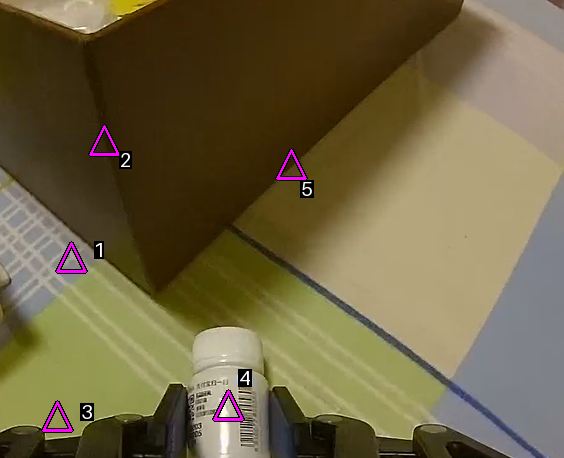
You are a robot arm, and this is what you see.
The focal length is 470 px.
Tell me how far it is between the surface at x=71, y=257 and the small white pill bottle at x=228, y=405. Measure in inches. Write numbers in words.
four inches
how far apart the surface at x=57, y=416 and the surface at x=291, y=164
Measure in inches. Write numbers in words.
six inches
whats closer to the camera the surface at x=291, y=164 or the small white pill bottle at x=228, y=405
the small white pill bottle at x=228, y=405
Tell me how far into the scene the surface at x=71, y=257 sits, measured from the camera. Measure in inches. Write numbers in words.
eight inches
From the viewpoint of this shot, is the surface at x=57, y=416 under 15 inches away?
yes
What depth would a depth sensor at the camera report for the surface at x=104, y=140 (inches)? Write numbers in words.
four inches
